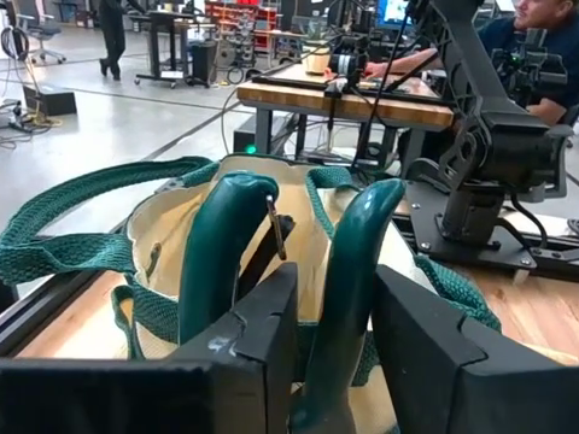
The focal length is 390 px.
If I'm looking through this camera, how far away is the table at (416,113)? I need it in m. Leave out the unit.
1.29
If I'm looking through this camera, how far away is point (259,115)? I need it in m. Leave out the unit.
1.45
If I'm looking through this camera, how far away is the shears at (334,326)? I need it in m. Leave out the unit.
0.10
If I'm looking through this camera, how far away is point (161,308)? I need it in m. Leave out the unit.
0.14
